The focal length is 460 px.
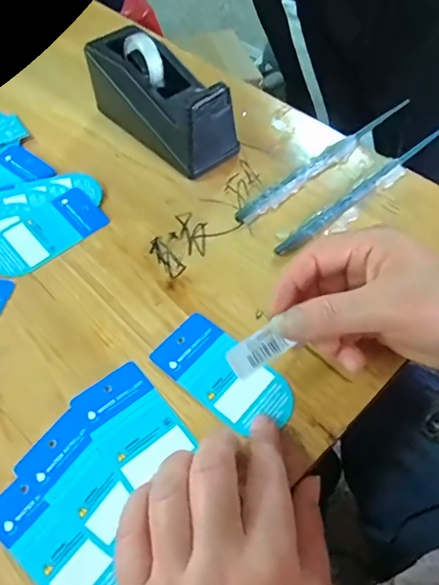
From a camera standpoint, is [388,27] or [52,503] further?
[388,27]

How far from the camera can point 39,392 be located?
0.955 ft

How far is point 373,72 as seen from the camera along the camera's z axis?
0.72 metres

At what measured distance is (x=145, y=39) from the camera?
38.6 cm

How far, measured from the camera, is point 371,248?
25.8cm

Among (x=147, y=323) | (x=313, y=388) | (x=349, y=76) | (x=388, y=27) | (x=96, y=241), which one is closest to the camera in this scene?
(x=313, y=388)

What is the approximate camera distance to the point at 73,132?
448 mm

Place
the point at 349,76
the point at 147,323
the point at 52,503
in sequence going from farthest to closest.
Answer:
the point at 349,76 → the point at 147,323 → the point at 52,503

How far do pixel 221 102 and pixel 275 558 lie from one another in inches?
12.68

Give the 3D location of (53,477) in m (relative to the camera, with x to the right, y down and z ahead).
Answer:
(-0.094, 0.105, 0.260)

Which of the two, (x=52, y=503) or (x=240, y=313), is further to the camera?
(x=240, y=313)

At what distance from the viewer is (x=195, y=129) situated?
0.37 metres

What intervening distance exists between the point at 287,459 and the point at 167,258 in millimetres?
170

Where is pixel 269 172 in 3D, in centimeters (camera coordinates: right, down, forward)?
(4.4, -10.6, 40.5)

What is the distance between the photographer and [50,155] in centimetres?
43.2

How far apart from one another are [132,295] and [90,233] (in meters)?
0.07

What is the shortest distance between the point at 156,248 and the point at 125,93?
0.15 metres

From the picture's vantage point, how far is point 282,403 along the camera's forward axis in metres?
0.28

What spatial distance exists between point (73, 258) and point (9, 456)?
5.91 inches

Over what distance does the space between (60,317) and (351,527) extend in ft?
1.63

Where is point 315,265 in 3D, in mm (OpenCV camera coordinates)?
(55, -15, 263)

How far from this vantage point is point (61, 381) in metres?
0.29
